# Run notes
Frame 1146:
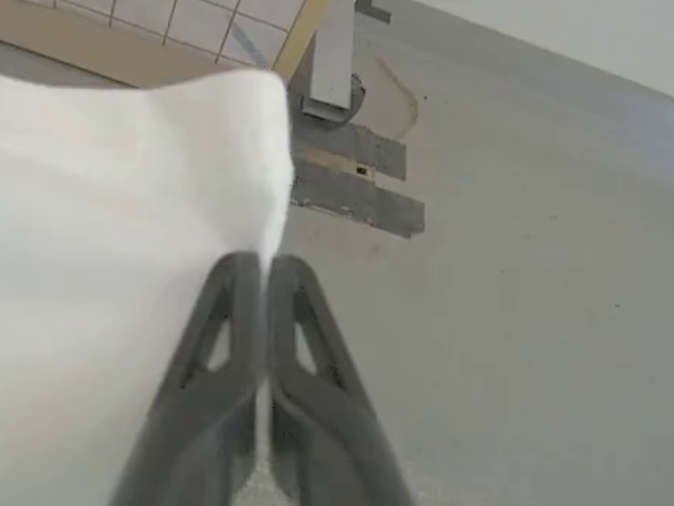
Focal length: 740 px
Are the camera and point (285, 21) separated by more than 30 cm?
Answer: yes
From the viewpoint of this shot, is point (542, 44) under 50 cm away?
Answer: no
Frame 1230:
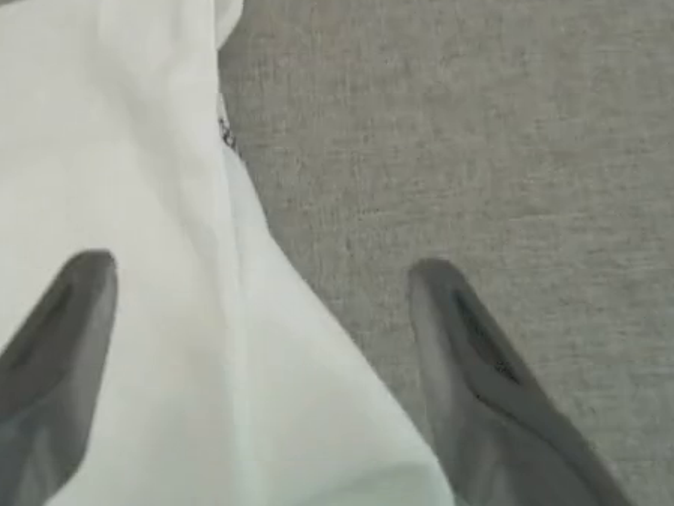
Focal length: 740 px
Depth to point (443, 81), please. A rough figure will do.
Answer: 17 cm
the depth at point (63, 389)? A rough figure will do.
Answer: 8 cm
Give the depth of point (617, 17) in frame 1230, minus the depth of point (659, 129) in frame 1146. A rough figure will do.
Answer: -82 cm
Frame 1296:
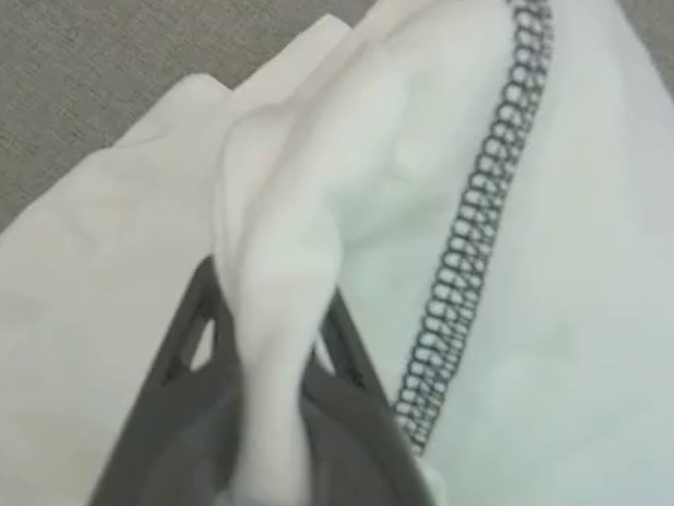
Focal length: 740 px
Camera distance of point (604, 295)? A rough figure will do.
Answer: 13 cm
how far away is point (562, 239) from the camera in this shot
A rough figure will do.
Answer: 12 cm
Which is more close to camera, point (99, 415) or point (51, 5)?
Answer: point (99, 415)
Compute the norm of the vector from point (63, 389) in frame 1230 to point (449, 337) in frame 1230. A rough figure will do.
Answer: 5 cm
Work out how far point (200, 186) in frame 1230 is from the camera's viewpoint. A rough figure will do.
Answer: 15 cm
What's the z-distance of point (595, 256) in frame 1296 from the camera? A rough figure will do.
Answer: 13 cm
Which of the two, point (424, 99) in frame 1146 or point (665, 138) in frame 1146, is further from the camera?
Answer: point (665, 138) in frame 1146
